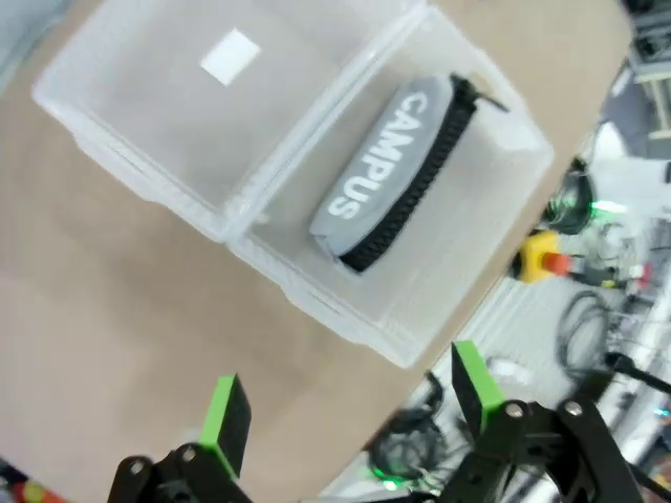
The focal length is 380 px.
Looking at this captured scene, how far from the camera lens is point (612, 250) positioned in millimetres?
697

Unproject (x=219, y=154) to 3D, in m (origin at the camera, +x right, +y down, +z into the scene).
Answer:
(-0.110, -0.096, 0.336)

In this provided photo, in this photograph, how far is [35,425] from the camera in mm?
313

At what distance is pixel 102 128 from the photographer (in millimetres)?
294

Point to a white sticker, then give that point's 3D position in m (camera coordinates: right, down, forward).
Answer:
(232,55), at (-0.101, -0.194, 0.320)

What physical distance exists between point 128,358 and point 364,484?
48.6cm

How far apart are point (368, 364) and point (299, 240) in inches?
6.64

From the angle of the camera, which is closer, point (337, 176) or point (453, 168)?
point (337, 176)

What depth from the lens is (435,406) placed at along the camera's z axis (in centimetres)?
62.9

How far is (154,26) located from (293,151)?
0.201 m

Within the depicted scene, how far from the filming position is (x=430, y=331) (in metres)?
0.360

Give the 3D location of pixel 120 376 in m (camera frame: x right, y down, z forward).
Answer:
(-0.229, 0.125, 0.342)

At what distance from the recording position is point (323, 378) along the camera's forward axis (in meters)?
0.417

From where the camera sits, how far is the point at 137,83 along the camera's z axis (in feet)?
0.980

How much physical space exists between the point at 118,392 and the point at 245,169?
272 millimetres

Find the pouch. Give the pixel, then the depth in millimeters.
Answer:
[380, 173], 340 millimeters

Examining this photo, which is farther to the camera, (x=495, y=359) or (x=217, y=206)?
(x=495, y=359)

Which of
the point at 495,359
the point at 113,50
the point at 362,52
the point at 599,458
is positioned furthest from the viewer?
the point at 495,359

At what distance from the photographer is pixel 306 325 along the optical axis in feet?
1.305
